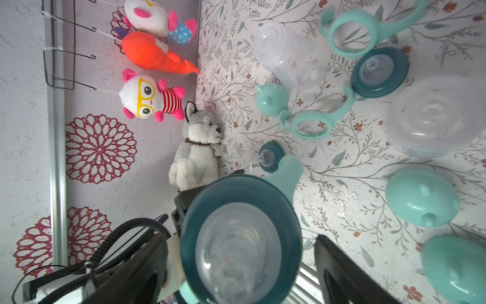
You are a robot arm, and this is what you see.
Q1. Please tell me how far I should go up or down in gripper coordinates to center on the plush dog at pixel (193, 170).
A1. It's 17.9 centimeters down in the gripper's frame.

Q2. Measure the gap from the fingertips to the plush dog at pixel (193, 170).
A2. My estimate: 41.2 centimeters.

